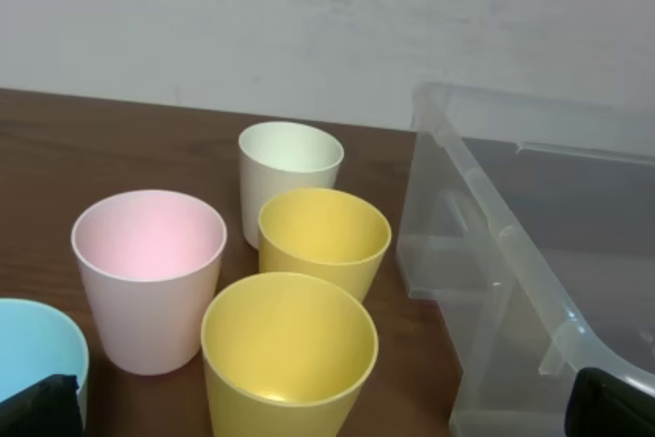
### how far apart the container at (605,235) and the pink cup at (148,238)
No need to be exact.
I get 39 centimeters.

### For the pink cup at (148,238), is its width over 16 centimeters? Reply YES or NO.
NO

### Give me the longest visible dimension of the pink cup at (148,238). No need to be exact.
About 10 centimeters, I think.

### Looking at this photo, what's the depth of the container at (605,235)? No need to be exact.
45 centimeters from the camera.

